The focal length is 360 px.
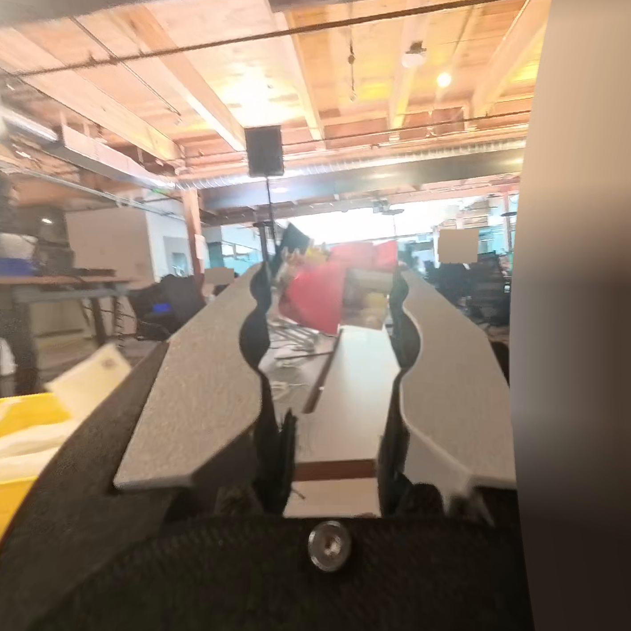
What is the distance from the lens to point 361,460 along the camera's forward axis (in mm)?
419

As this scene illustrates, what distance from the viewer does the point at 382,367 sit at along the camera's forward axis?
800mm

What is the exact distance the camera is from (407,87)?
4.106 m

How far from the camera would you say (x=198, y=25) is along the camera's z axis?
11.206 ft

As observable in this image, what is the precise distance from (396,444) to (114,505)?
5.3 cm

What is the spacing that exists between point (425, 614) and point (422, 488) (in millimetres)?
19

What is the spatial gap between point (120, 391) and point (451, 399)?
0.072 meters

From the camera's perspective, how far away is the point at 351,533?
0.174 feet

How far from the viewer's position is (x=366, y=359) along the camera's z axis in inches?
35.37

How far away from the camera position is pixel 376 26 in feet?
11.709

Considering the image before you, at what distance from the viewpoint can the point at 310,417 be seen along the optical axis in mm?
565

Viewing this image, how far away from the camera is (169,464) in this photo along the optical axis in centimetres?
6.7

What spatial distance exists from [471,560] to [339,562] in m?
0.018

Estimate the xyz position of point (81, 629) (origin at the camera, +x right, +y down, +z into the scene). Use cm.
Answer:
(-2.7, 3.7, 4.6)

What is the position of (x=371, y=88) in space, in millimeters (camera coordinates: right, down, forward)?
(812, -3150, 4801)

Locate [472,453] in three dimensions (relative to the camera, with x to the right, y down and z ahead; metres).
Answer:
(0.029, 0.026, 0.066)
